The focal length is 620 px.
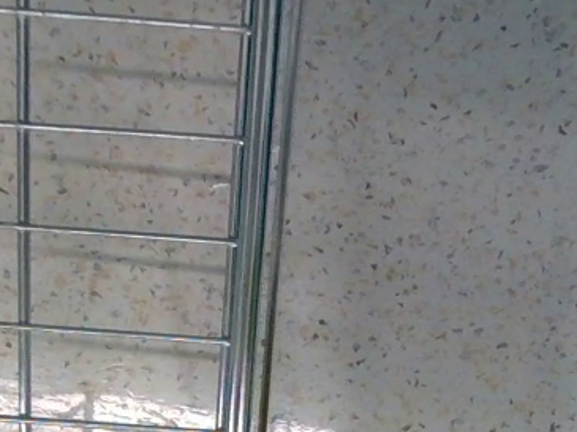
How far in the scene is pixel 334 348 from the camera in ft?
0.683

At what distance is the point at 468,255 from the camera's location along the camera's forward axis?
20.2cm

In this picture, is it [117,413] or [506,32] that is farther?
[117,413]

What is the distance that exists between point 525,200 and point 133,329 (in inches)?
5.40

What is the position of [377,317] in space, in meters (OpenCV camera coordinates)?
(0.030, 0.034, 0.206)

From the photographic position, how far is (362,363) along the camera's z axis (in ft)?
0.683

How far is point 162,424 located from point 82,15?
140 mm

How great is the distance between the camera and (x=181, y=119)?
0.203 m

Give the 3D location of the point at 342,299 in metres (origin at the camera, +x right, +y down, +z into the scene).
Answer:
(0.018, 0.028, 0.206)

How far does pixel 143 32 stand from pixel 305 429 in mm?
143

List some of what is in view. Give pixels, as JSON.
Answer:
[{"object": "dish rack", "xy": [261, 203]}]

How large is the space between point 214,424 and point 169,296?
1.92 inches

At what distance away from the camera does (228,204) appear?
0.205 metres

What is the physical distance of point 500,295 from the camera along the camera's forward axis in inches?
8.00

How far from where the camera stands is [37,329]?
213mm

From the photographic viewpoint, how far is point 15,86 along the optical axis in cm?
20.4
